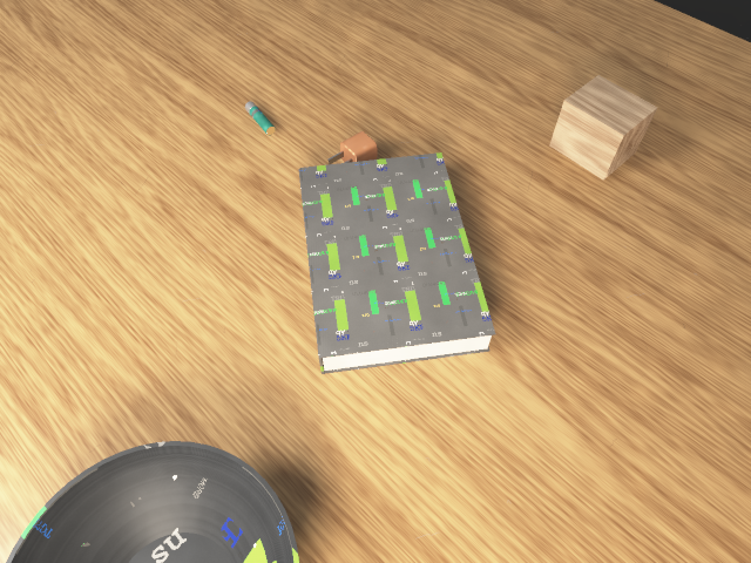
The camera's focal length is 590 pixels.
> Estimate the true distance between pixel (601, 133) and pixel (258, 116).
31.5 centimeters.
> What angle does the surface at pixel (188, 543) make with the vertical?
90°.
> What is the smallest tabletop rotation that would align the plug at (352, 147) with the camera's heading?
51°.
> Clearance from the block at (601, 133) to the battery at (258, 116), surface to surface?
26.2 centimeters.
